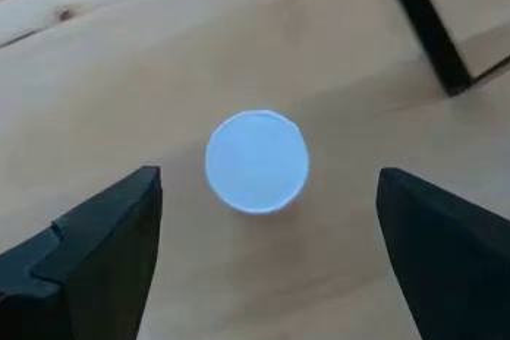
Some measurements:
Q1. For my lab report, what is the width of the white cap at (257, 150)? Report lengths in centimeters. Leave out the unit.
A1. 2.6

Q2. Quick one: depth of the white cap at (257, 150)? Report lengths in centimeters. Leave out the unit.
A2. 12.3

